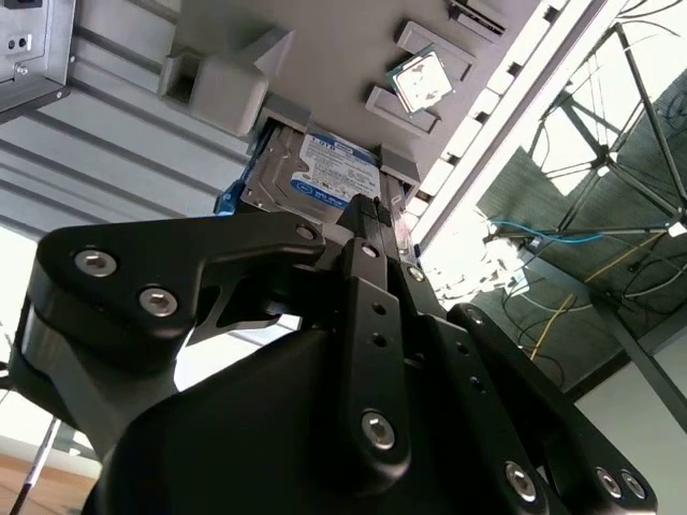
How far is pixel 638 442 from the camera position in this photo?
142.7 centimetres

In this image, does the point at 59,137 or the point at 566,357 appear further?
the point at 566,357

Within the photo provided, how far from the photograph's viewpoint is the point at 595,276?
1.397m

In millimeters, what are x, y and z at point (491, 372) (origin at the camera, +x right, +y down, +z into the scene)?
(38, 30, 107)

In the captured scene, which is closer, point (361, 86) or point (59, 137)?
point (361, 86)

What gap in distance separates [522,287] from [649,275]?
42.1 centimetres

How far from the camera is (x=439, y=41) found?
290mm

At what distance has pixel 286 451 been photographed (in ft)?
0.207

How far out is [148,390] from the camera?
0.233 ft

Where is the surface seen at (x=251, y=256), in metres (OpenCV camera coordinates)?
(-0.021, 0.000, 0.097)

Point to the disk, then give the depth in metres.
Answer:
[323, 177], 0.262 metres

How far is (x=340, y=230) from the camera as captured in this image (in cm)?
14.0

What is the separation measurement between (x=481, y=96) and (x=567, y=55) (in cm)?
6.5

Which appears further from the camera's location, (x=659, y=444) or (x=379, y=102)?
(x=659, y=444)

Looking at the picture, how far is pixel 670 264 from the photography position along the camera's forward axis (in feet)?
4.492

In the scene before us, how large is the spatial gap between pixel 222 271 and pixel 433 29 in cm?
27.1

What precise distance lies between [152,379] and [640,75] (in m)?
1.247

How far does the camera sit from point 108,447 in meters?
0.065
